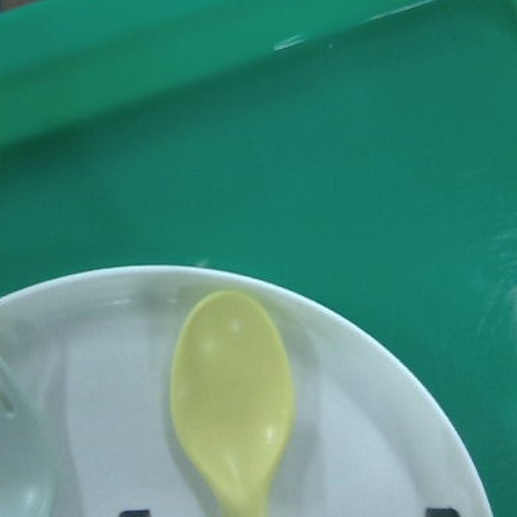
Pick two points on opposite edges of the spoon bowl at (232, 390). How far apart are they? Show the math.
Physical size ≈ 3.6 cm
Edges: (169, 403), (294, 403)
Size in pixels = 294 - 169 = 125 px
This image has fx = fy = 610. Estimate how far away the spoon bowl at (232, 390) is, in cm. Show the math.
Depth = focal length · physical size / size in pixels = 610 · 3.6 / 125 = 17.6 cm
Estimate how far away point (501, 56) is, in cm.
19.2
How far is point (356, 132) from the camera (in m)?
0.188
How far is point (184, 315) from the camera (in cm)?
17.8
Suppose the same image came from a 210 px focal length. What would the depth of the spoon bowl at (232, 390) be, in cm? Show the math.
Depth = focal length · physical size / size in pixels = 210 · 3.6 / 125 = 6.0 cm
